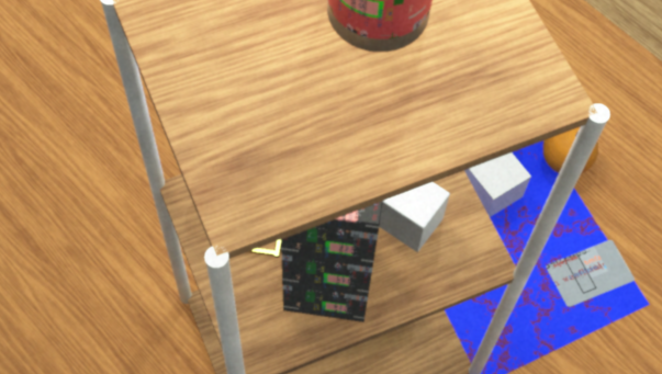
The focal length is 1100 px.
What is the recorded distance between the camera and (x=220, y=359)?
45.90 inches

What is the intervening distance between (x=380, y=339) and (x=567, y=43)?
46.2 cm

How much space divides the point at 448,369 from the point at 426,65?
1.798 feet

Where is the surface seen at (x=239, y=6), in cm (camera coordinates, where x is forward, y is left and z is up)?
(71.2, 5.9, 11.8)

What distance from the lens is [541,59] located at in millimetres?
699

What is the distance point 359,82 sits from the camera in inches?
27.09

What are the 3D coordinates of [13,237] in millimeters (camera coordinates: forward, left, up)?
(1234, 355, -56)

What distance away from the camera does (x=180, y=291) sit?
1170 millimetres

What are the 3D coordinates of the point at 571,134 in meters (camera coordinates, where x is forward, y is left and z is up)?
(1.244, -0.273, 0.060)

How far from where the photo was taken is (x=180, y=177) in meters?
0.958

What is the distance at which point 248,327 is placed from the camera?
35.37 inches

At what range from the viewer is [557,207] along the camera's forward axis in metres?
0.791

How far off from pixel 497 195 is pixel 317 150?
0.581m

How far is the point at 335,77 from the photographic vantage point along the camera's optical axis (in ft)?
2.261

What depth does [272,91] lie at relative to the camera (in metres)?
0.683
